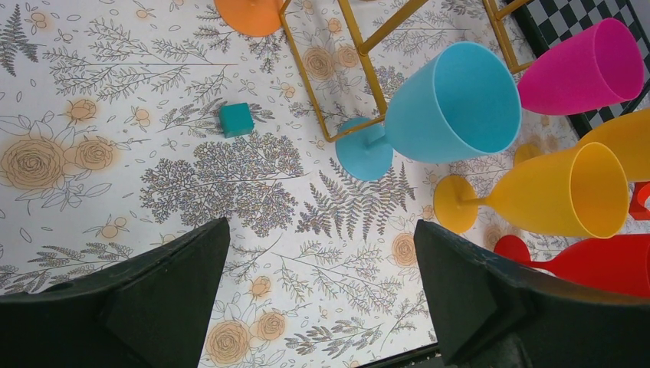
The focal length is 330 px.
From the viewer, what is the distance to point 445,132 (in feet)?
0.73

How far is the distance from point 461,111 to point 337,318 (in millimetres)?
237

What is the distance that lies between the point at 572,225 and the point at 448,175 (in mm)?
175

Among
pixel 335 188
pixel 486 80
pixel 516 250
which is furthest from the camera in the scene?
pixel 516 250

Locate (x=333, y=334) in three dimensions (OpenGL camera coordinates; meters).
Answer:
(0.008, -0.153, -0.342)

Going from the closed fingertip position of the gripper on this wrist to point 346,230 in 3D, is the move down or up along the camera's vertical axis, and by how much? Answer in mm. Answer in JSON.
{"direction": "down", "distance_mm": 28}

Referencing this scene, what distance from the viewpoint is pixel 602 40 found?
33.2cm

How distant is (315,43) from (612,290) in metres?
0.40

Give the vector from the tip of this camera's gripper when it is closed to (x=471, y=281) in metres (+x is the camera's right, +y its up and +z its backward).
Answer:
(0.043, -0.008, 0.056)

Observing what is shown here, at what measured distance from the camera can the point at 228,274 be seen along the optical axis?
1.014ft

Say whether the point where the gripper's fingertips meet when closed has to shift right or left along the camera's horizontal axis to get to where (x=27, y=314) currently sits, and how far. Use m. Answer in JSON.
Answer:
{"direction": "left", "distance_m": 0.044}

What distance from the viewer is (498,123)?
26.0 cm

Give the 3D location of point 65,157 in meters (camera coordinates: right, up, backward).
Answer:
(-0.216, 0.025, -0.270)

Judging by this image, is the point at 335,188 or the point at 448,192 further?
the point at 448,192

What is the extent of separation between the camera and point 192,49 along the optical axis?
1.053ft

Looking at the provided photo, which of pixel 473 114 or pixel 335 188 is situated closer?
pixel 473 114

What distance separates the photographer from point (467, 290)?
9.6cm

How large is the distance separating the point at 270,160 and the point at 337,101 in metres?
0.11

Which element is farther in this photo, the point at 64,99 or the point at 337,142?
the point at 337,142

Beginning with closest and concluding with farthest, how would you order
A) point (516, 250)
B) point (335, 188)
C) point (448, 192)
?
point (335, 188) → point (448, 192) → point (516, 250)

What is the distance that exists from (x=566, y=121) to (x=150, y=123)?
24.21 inches

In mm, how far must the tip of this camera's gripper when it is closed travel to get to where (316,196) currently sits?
204

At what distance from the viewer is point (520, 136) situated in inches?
19.43

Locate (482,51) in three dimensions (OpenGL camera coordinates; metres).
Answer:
(0.115, 0.100, -0.241)

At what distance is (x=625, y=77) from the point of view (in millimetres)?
338

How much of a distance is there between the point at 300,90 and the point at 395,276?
0.23 m

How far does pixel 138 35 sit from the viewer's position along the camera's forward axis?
0.995ft
